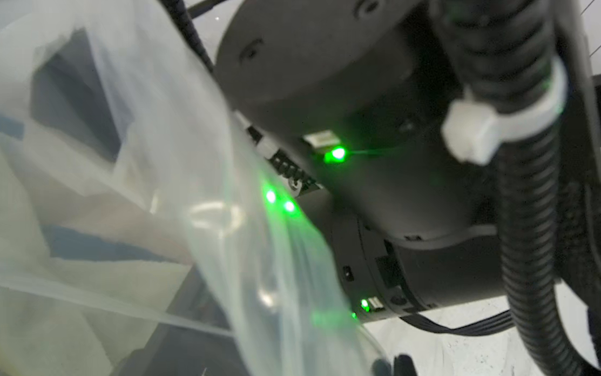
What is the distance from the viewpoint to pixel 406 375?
0.271 ft

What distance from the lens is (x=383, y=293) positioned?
0.424 ft

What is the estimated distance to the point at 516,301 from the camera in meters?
0.07

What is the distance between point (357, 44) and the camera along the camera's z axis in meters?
0.06
